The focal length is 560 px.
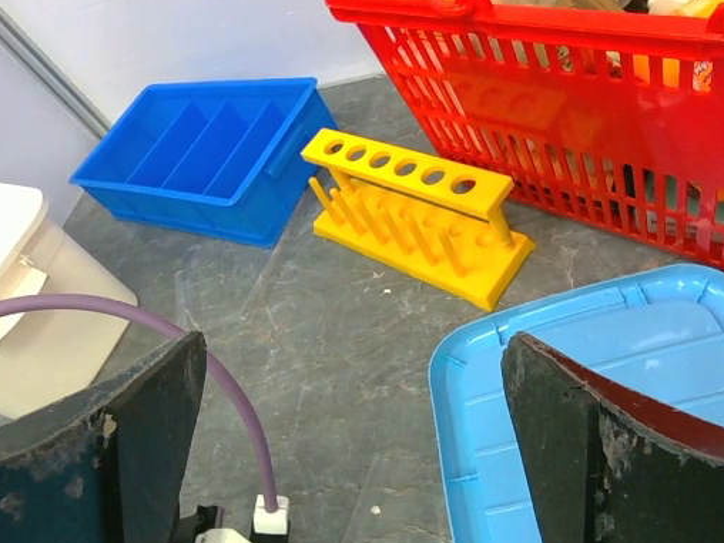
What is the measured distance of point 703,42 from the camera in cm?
25.9

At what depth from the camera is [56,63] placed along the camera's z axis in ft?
3.076

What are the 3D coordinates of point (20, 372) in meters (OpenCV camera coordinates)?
(-0.351, 0.104, 0.567)

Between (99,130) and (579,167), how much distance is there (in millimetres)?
900

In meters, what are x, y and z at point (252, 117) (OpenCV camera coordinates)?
(-0.151, -0.213, 0.775)

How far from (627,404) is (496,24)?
293 mm

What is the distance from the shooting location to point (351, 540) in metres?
0.421

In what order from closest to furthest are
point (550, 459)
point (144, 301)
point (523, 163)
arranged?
1. point (550, 459)
2. point (523, 163)
3. point (144, 301)

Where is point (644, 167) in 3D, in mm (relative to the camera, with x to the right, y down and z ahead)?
(190, -70, 374)

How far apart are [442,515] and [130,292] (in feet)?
1.536

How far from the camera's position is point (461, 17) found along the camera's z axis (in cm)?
34.5

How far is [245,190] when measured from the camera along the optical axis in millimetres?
592

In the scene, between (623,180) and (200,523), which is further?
(623,180)

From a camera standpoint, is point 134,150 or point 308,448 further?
point 134,150

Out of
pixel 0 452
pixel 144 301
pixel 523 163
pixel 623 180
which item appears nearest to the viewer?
pixel 0 452

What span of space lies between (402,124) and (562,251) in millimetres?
281

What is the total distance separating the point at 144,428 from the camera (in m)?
0.107

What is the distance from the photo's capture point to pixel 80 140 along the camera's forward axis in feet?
3.294

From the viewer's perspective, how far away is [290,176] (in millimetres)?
650

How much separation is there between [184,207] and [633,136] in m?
0.487

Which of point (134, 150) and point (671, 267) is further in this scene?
point (134, 150)

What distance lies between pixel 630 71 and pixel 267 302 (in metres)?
0.411

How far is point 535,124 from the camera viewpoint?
41.1 cm
